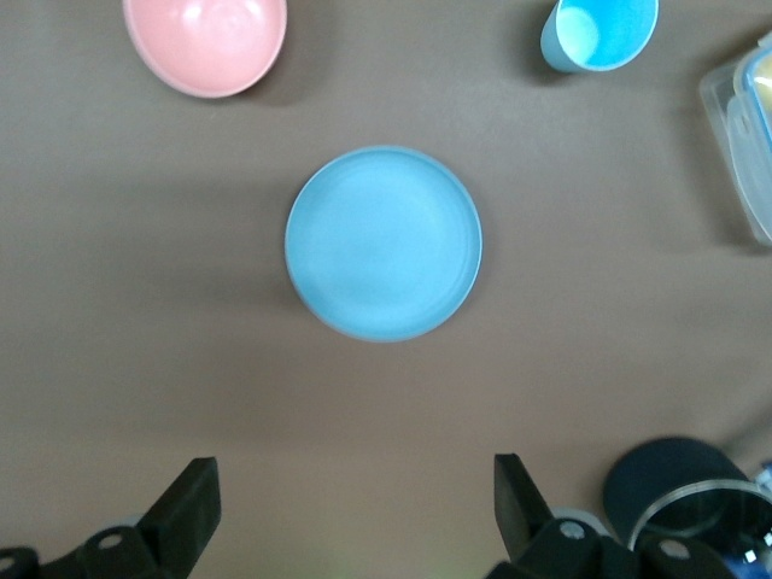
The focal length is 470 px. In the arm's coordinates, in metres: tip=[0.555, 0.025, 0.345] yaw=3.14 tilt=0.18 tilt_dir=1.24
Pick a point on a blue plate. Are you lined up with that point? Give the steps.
Blue plate: at (384, 238)
Where the gripper would land: (394, 254)
Error right in the picture ~ -0.011 m
Error up in the picture ~ 0.017 m
Picture right, in the arm's axes = (cos(yaw), sin(yaw)) = (cos(3.14), sin(3.14)) = (-1.000, 0.002)
Picture up, in the arm's axes = (-sin(yaw), cos(yaw)) = (-0.002, -1.000)
Move = error right * picture right + error up * picture up = -0.011 * (-1.000, 0.002) + 0.017 * (-0.002, -1.000) = (0.011, -0.017) m
Target = tip + move = (0.555, 0.025) + (0.011, -0.017) = (0.566, 0.008) m
Distance to move = sqrt(0.011**2 + (-0.017)**2) = 0.02025 m
Lined up (within 0.02 m)? 0.02025 >= 0.02, so no
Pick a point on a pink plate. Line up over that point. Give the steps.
Pink plate: at (210, 48)
Where the gripper would land: (394, 254)
Error right in the picture ~ -0.172 m
Error up in the picture ~ 0.202 m
Picture right, in the arm's axes = (cos(yaw), sin(yaw)) = (cos(3.14), sin(3.14)) = (-1.000, 0.002)
Picture up, in the arm's axes = (-sin(yaw), cos(yaw)) = (-0.002, -1.000)
Move = error right * picture right + error up * picture up = -0.172 * (-1.000, 0.002) + 0.202 * (-0.002, -1.000) = (0.172, -0.202) m
Target = tip + move = (0.555, 0.025) + (0.172, -0.202) = (0.727, -0.177) m
Distance to move = sqrt(0.172**2 + (-0.202)**2) = 0.265 m
Lined up before moving (within 0.02 m)? 0.265 >= 0.02, so no
